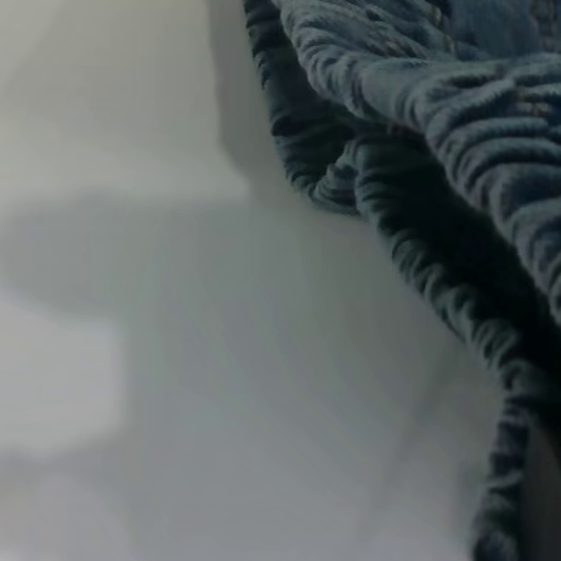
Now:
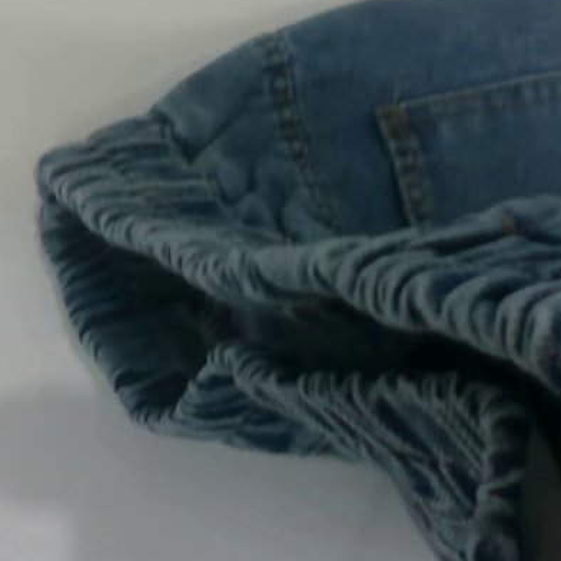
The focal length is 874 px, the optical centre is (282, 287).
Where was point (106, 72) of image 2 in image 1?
out of view
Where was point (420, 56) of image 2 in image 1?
out of view
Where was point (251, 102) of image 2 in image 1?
out of view
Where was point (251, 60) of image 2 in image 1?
out of view
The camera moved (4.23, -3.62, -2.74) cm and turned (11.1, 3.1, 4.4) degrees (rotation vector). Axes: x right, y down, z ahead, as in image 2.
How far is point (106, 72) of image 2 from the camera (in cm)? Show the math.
Same point in image 1: out of view, so can't triangulate
Depth by eye ≈ 30.3 cm
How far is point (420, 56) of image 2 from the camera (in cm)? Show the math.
Same point in image 1: out of view, so can't triangulate
Depth by eye ≈ 31.7 cm
